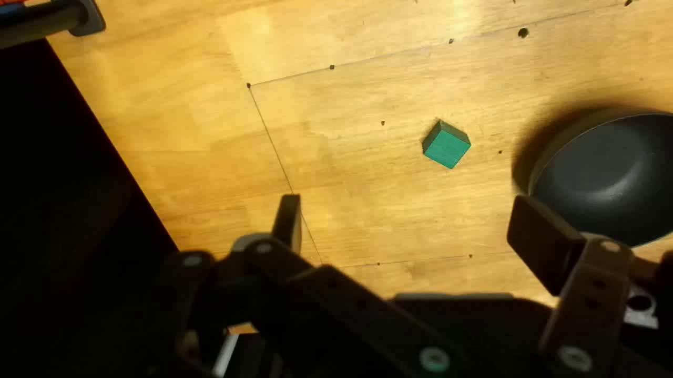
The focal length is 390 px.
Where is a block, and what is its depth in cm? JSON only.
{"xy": [446, 147], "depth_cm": 46.7}
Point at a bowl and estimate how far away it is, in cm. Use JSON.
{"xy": [604, 162], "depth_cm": 48.1}
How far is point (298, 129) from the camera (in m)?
0.510
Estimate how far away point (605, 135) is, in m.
0.463
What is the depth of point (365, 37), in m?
0.438
